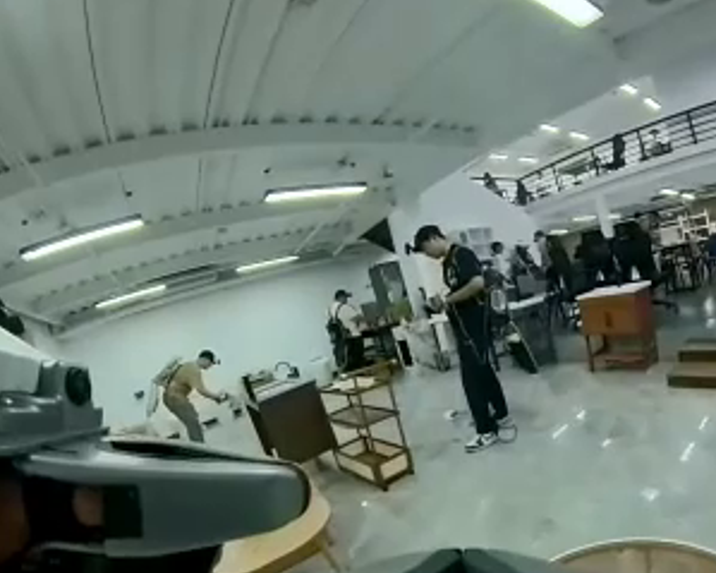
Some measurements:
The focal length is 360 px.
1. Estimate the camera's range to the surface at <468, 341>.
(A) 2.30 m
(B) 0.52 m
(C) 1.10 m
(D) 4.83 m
(A)
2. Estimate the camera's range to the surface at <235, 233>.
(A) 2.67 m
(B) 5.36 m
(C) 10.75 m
(B)
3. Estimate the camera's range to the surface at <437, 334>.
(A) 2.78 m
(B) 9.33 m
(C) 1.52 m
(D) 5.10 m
(D)
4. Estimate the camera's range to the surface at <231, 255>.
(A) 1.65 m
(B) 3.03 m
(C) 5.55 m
(C)
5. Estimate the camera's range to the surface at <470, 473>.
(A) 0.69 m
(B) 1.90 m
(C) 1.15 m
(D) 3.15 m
(B)
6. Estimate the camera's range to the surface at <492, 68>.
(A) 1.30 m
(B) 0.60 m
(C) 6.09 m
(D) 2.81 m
(D)
